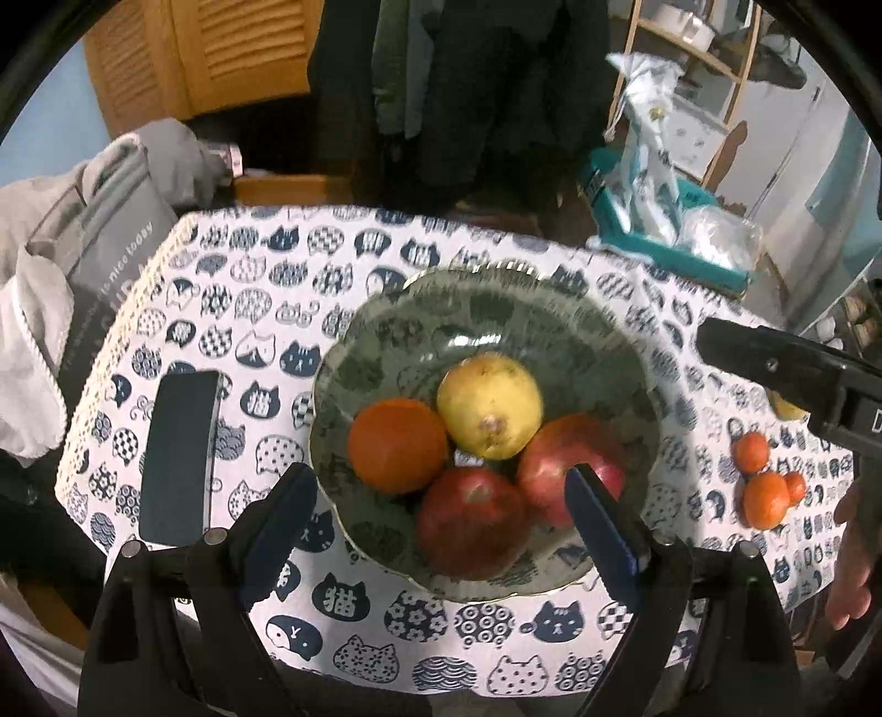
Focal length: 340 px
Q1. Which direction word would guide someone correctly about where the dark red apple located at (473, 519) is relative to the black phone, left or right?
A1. right

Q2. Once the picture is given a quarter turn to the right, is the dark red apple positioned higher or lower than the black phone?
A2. lower

